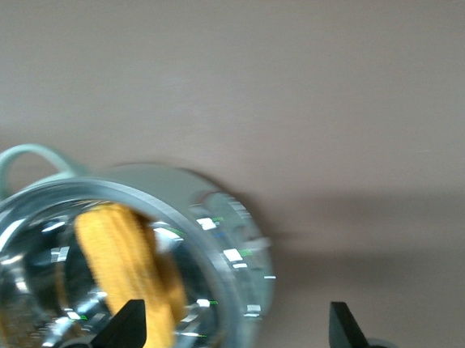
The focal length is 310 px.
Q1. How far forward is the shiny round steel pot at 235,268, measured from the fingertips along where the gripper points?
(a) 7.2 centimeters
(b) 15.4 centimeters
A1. (a)

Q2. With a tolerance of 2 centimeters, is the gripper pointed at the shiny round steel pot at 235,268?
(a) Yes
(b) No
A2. (a)

